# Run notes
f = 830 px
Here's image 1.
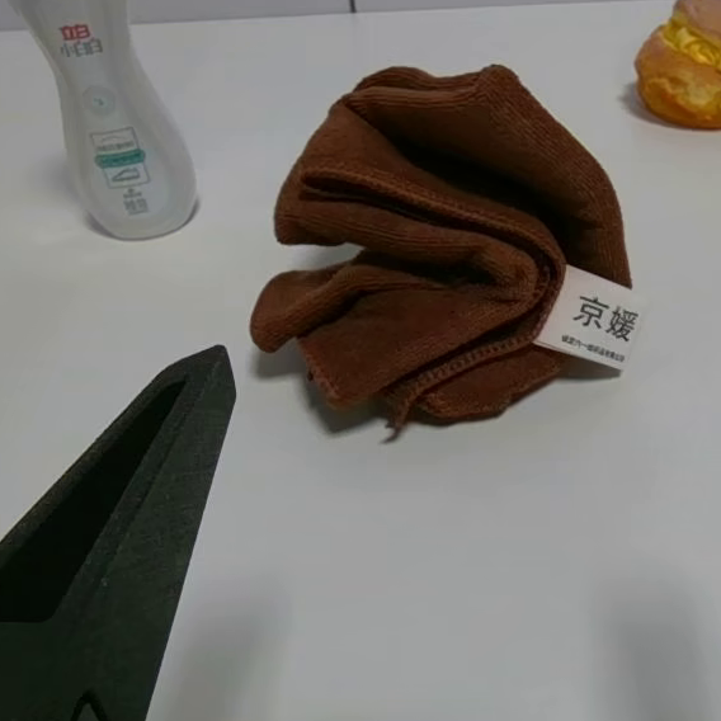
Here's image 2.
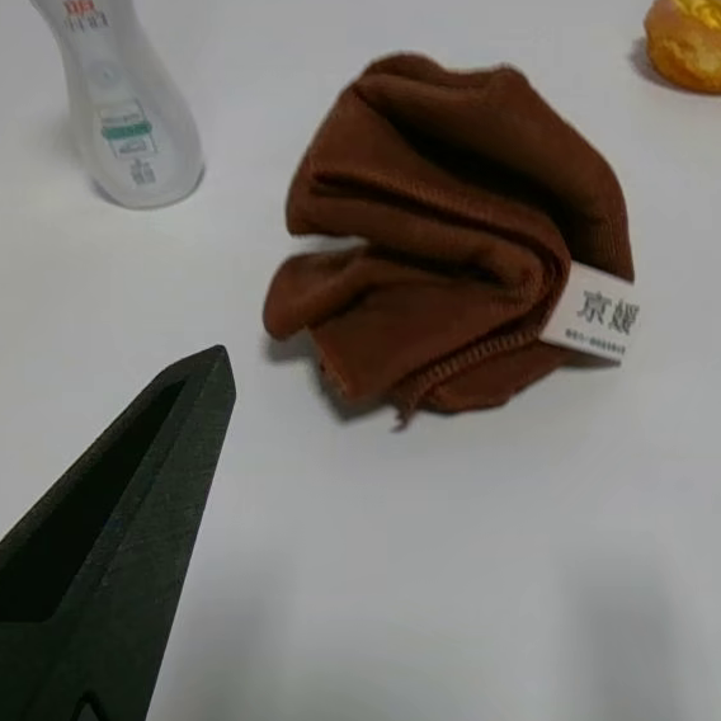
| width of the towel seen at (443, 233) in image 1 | 9.0 cm. |
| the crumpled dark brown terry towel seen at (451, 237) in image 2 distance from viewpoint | 24.9 cm. |
